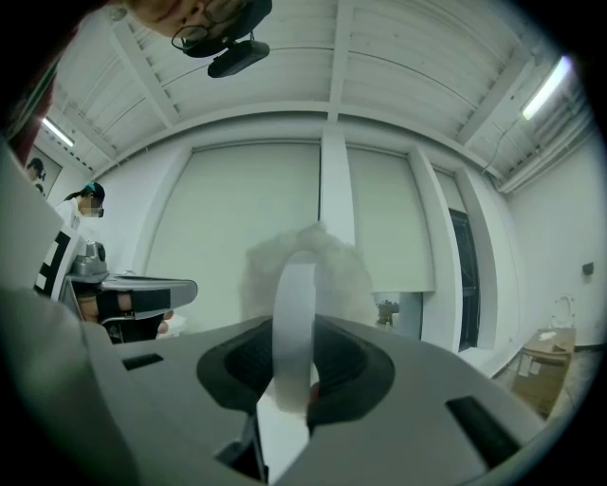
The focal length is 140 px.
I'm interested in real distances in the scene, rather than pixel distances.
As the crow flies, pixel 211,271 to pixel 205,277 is 64 millimetres.
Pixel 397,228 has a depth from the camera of 1067 millimetres.
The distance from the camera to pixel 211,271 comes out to 993 millimetres.
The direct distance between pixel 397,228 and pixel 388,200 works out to 278 millimetres.
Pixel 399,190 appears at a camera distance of 1182 millimetres.
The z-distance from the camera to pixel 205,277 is 972 millimetres.
